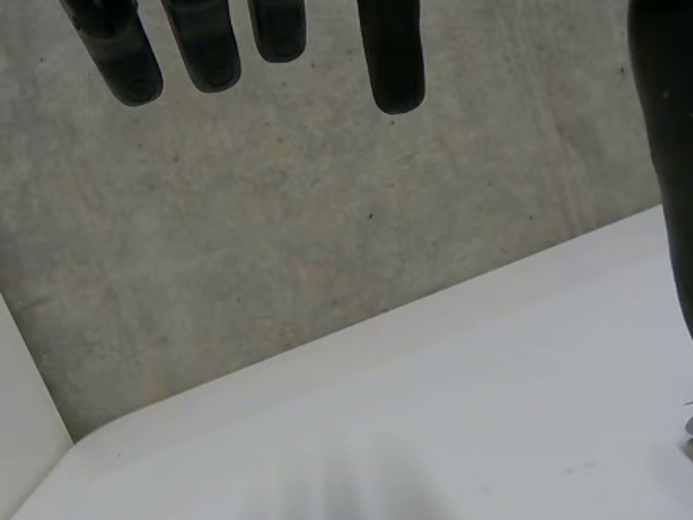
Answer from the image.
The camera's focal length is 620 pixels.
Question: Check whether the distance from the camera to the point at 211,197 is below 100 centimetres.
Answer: yep

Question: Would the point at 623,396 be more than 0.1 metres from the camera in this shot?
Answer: yep

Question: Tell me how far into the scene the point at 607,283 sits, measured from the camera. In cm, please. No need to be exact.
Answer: approx. 47 centimetres

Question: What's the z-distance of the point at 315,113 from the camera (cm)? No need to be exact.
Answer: approx. 62 centimetres

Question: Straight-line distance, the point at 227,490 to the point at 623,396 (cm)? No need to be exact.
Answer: approx. 23 centimetres

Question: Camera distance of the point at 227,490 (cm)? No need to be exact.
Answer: approx. 37 centimetres

